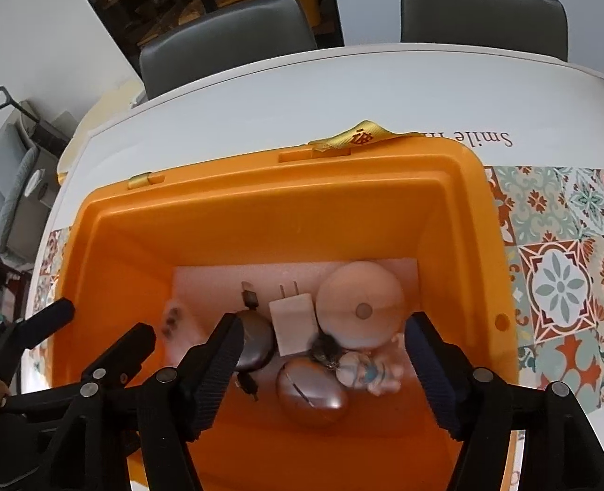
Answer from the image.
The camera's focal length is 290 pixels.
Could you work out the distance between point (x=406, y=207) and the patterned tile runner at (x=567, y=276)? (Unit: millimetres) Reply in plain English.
Roughly 220 mm in a straight line.
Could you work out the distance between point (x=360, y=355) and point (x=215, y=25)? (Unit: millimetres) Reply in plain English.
Roughly 589 mm in a straight line.
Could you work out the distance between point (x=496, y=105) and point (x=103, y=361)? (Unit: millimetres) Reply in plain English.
Roughly 486 mm in a straight line.
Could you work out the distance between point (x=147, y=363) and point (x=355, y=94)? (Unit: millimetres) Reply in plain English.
Roughly 422 mm in a straight line.
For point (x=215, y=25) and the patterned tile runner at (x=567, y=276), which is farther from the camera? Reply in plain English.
I'd go with point (x=215, y=25).
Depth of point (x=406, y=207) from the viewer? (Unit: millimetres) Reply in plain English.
I'd say 168 mm.
